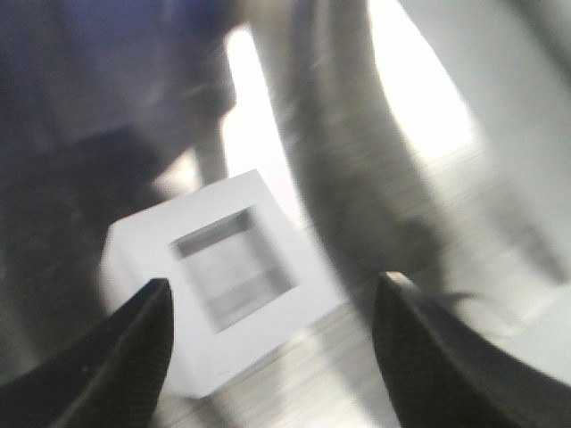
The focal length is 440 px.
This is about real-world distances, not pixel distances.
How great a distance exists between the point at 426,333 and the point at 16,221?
264 mm

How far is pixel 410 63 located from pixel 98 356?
464mm

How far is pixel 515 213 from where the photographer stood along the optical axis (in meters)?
0.425

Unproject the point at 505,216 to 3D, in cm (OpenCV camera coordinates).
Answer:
(21.9, 2.1, 42.3)

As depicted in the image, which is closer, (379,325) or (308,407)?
(379,325)

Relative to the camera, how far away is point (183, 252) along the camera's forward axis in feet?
0.761

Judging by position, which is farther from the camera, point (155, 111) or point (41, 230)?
point (155, 111)

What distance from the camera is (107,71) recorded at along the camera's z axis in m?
0.337

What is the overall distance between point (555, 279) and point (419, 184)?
143mm

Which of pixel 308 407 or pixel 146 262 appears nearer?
pixel 146 262

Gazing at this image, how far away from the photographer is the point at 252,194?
246 millimetres

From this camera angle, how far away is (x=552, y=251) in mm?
409

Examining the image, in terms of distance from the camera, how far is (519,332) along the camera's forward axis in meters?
0.363

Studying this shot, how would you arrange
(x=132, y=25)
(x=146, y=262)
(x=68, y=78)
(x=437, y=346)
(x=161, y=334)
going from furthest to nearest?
(x=132, y=25) > (x=68, y=78) > (x=146, y=262) > (x=161, y=334) > (x=437, y=346)

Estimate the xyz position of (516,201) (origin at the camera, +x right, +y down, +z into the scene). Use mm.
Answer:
(233, 7, 430)

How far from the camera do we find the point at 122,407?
0.084m

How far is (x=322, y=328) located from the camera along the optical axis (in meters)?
0.314

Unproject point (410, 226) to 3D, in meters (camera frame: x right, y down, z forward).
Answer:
(0.119, 0.029, 0.387)

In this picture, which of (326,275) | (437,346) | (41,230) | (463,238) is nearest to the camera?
(437,346)

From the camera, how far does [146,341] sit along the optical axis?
0.324 ft

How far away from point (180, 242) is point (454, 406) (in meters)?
0.170

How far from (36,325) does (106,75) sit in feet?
0.606

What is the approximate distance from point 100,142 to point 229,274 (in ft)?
0.479
